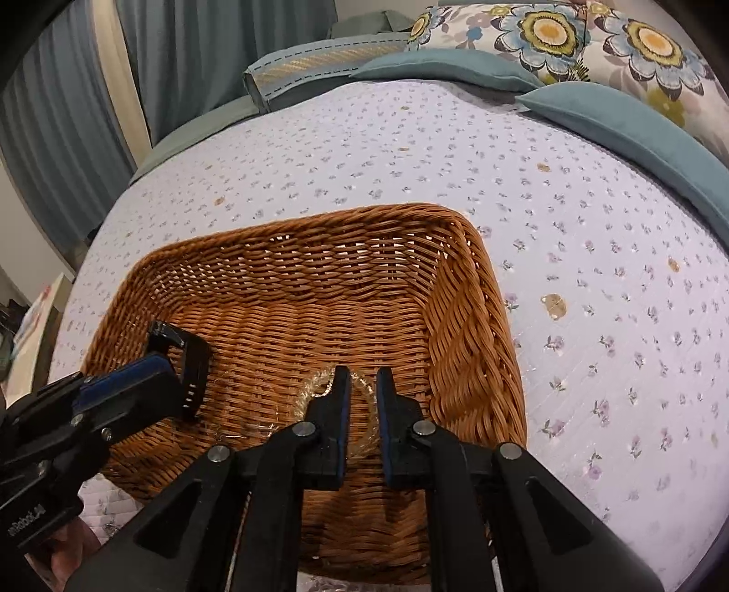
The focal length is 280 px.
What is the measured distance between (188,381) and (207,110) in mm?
2251

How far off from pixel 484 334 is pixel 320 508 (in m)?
0.11

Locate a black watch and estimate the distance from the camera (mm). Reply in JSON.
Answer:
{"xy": [194, 364], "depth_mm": 149}

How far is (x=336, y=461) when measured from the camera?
0.07 meters

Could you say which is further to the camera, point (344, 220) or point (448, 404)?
point (344, 220)

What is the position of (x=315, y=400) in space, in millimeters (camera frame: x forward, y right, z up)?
(95, -17, -35)

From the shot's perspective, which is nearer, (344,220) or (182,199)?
(344,220)

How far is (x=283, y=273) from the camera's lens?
0.653ft

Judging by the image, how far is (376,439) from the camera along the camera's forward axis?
131 millimetres

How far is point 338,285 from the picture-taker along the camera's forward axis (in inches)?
7.74

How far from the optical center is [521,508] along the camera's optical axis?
0.04m

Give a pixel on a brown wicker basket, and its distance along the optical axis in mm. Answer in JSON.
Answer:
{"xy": [469, 291], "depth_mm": 128}

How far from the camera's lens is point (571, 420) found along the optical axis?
0.401 ft

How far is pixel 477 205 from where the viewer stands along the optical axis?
0.26 metres

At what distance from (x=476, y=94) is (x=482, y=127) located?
0.658ft

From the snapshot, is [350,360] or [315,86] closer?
[350,360]

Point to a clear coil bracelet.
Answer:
[315,387]

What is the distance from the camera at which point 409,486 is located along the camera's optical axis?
6.7 centimetres

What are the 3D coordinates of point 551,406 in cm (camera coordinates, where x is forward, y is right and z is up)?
(13.1, 11.3, -6.2)

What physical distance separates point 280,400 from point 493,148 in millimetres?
436
